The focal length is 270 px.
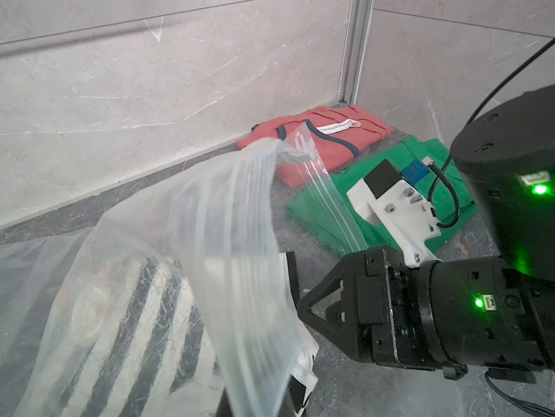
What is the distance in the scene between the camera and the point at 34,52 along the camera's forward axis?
1.131 ft

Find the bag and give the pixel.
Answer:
[225, 223]

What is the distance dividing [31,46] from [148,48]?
155 mm

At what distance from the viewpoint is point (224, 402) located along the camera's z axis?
0.067 m

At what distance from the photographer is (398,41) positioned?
0.610 m

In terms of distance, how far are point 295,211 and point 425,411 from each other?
0.839 ft

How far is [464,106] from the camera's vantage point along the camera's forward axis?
0.570 metres

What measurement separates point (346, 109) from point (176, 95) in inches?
14.94

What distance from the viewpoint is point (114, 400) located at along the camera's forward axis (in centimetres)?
24.1

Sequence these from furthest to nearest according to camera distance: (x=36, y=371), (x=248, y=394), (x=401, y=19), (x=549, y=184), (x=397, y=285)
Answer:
1. (x=401, y=19)
2. (x=36, y=371)
3. (x=397, y=285)
4. (x=549, y=184)
5. (x=248, y=394)

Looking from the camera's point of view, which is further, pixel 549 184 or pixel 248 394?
pixel 549 184

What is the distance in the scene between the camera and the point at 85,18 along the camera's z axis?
36.1 cm

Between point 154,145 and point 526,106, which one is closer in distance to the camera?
point 526,106

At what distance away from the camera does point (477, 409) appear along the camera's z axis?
0.261m

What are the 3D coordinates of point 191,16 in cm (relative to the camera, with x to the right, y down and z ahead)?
(-14.6, -30.0, 44.2)

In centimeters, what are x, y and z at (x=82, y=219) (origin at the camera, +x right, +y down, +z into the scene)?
(-31.6, 1.7, 41.6)

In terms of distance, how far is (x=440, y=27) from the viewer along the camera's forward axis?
54.4 centimetres

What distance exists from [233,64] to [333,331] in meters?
0.499
